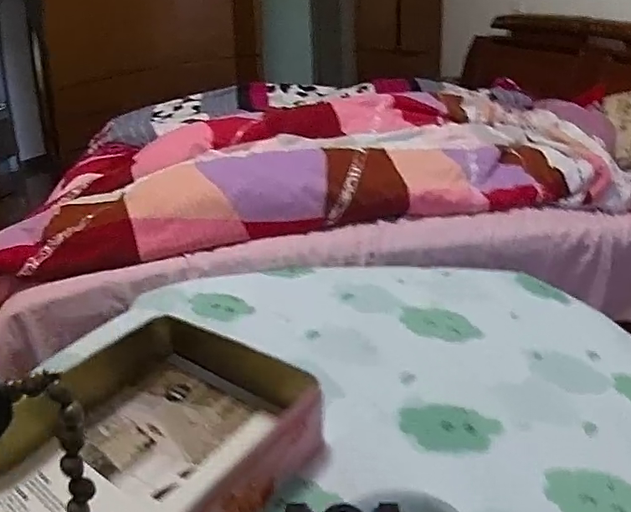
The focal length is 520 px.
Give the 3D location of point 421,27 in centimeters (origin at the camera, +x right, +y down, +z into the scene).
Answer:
(70.9, -167.1, 335.7)

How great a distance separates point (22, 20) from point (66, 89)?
1.899m

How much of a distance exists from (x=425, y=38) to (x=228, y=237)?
9.941 feet

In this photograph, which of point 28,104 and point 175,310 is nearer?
point 175,310

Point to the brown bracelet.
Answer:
[74, 471]

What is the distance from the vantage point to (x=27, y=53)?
4096 mm

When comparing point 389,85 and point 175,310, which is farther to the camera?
point 389,85

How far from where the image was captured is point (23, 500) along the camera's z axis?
0.247 m

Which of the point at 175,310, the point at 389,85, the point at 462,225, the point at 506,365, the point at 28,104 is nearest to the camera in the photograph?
the point at 506,365

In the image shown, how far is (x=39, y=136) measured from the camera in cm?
444.5

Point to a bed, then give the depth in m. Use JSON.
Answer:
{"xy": [351, 196], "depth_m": 1.038}

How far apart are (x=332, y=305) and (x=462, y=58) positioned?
329.2cm

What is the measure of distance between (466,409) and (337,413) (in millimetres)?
86

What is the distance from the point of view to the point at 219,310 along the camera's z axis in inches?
17.43

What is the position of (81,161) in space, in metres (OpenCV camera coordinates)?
(-0.745, -0.341, 1.534)

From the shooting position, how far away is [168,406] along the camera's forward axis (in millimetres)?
333

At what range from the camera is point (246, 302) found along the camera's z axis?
1.495 ft

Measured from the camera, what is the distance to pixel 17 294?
2.867ft

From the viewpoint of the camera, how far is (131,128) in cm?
179.1
